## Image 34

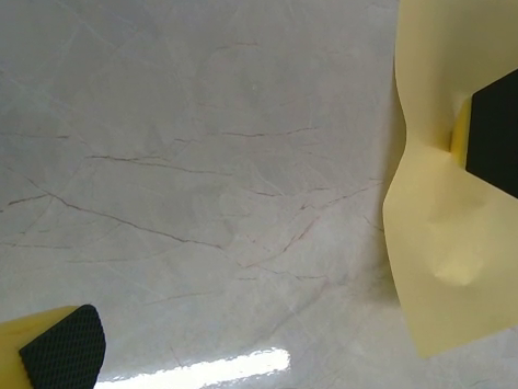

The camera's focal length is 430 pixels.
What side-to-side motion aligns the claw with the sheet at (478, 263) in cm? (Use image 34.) For the sheet at (478, 263): 10.0 centimetres right.
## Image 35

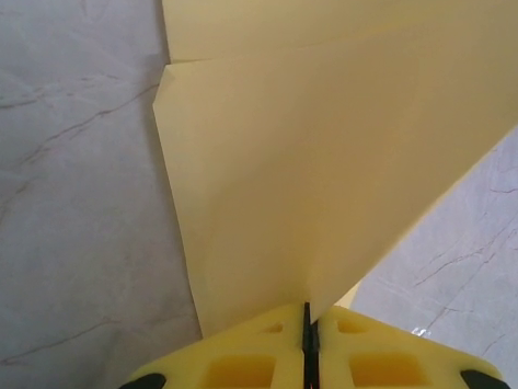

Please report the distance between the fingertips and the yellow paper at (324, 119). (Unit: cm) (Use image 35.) Around 4.7 centimetres to the yellow paper at (324, 119).
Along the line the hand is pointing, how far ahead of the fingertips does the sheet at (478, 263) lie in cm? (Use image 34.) 13.2 centimetres from the fingertips.
